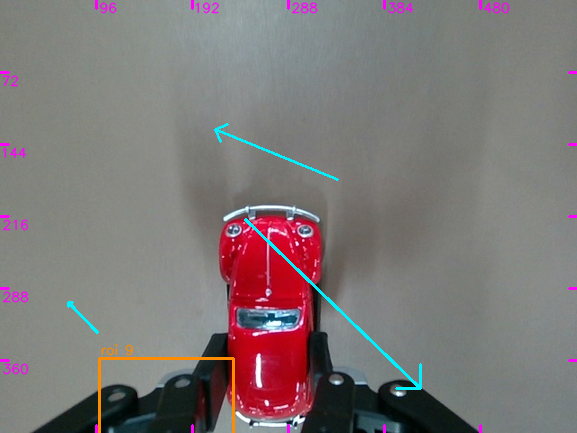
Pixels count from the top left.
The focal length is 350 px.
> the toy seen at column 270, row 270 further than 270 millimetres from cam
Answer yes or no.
no
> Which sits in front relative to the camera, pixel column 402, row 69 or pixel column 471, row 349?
pixel column 402, row 69
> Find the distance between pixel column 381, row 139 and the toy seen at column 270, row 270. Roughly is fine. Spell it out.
seventy millimetres
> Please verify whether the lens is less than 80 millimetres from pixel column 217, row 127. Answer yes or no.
no
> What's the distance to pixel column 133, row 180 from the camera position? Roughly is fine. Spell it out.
one hundred fifty-two millimetres
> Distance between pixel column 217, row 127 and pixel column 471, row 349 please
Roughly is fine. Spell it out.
one hundred fifty-four millimetres
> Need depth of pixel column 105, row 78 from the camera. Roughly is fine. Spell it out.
one hundred forty-two millimetres
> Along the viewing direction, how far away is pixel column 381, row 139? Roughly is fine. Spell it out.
one hundred forty-three millimetres
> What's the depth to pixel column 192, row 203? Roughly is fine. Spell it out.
one hundred fifty-three millimetres
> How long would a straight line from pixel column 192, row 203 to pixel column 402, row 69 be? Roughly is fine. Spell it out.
one hundred three millimetres
